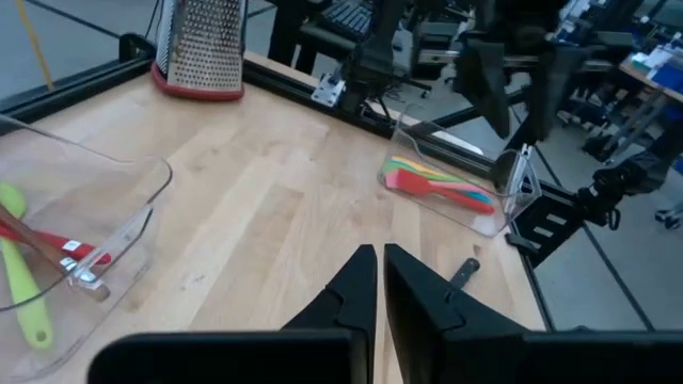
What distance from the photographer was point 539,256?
2.720ft

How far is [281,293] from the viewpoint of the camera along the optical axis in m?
0.36

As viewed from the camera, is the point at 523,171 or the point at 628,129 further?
the point at 628,129

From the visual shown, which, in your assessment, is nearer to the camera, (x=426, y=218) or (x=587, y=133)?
(x=426, y=218)

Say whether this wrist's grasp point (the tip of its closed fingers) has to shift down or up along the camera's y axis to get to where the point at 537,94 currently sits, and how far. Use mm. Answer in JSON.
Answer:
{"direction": "up", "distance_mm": 108}

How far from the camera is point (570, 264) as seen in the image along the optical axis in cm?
223.0

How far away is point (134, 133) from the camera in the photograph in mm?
478

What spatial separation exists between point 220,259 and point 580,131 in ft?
19.58

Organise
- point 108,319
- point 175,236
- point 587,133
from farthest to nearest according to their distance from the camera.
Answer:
point 587,133 > point 175,236 > point 108,319

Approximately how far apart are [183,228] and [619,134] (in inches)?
205.44

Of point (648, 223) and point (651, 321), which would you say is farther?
point (648, 223)

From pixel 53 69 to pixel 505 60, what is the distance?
8.589 ft

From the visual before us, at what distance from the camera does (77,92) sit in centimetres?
48.0

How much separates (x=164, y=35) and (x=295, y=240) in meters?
0.40

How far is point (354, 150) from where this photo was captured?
65.4cm

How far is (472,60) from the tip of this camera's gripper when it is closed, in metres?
0.25

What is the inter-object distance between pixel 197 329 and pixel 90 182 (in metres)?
0.22

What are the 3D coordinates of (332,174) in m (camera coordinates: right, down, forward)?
(-0.020, -0.035, 0.571)

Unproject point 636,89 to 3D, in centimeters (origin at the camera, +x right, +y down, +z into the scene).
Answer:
(367.1, -133.9, 429.3)

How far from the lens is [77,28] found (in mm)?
2497

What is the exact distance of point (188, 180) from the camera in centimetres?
44.4

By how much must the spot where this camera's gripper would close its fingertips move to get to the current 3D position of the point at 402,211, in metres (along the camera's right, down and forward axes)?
(0.084, 0.007, 0.447)

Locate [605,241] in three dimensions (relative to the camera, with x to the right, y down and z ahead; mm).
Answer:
(2023, 357, 2647)

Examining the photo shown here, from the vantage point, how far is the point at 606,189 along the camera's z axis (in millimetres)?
744

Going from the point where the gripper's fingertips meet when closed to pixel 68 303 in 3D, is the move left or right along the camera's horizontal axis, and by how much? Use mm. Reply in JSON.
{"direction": "left", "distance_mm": 220}

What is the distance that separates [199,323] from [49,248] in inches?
5.49

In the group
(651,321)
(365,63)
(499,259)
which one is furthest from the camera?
(651,321)
